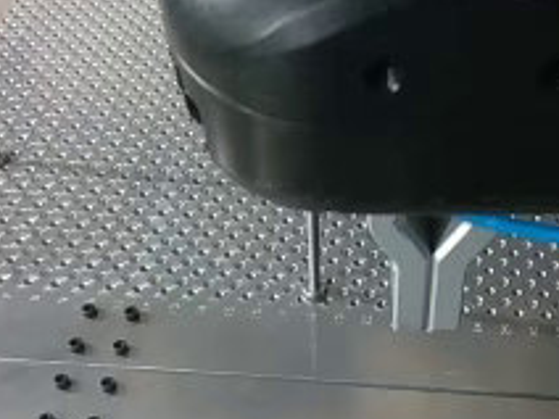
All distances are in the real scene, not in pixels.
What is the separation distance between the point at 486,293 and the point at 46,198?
361 millimetres

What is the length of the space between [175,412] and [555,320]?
0.274m

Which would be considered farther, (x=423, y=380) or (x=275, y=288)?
(x=275, y=288)

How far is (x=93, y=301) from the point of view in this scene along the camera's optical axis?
1.954 feet

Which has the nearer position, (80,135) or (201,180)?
(201,180)

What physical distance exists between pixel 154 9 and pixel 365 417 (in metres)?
0.542

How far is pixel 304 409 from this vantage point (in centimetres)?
51.9

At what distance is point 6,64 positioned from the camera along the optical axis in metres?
0.816

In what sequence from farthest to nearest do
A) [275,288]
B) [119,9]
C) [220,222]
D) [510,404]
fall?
[119,9] > [220,222] > [275,288] > [510,404]

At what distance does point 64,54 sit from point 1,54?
61mm

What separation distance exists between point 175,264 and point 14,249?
12.5 centimetres

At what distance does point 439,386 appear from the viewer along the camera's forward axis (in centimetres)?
52.6

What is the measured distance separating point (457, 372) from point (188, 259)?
0.729 feet

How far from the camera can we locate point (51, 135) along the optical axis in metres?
0.736

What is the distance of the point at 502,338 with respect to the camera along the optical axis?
1.810 ft

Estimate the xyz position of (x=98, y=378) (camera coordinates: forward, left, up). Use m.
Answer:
(0.546, 0.120, -0.113)

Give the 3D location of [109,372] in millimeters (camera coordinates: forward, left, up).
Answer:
(549, 114, -110)

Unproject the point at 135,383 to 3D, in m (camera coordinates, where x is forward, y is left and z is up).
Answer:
(0.542, 0.095, -0.116)

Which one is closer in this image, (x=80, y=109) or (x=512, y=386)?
(x=512, y=386)

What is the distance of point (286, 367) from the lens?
54.4 centimetres

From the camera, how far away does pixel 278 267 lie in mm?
611

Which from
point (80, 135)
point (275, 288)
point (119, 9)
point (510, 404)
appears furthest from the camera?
point (119, 9)

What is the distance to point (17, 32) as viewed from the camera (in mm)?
857
